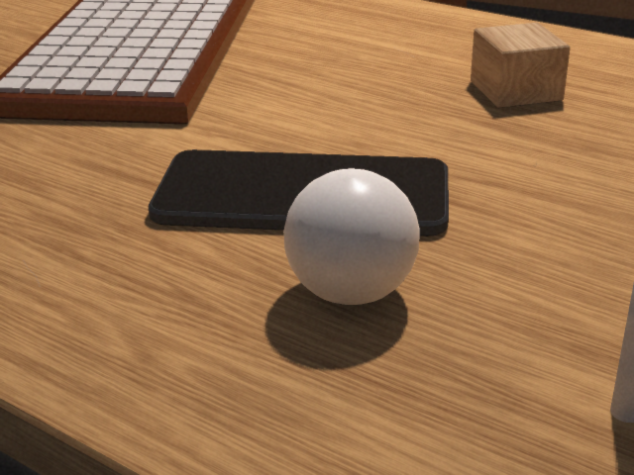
- Which is the closer of the two, the phone near (276, 183) or the block near (519, 64)?
Options: the phone | the block
- the phone
- Taking depth into account, what's the distance between the ball near (352, 237) and the point at (387, 376)?
Options: 1.3 centimetres | 5.5 centimetres | 2.7 centimetres
- 5.5 centimetres
- Is the ball near (352, 237) in excess of 20 centimetres from the lens?
Options: Yes | No
- Yes
- need distance the phone near (276, 183) to the point at (630, 422)
Options: 21.6 centimetres | 36.7 centimetres | 7.5 centimetres | 12.8 centimetres
- 21.6 centimetres
